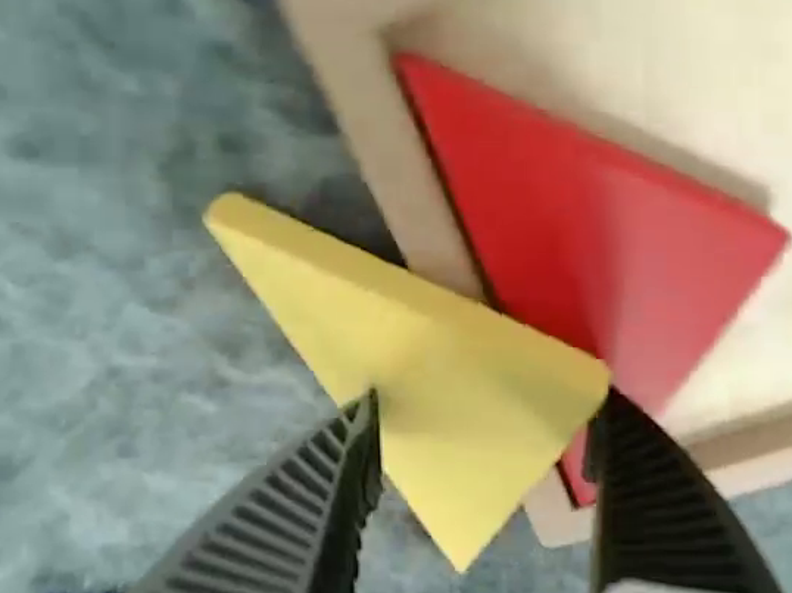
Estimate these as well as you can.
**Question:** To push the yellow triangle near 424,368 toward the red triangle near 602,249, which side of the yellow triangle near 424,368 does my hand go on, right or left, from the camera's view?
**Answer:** left

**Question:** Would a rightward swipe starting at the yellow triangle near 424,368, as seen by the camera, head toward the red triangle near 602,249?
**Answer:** yes

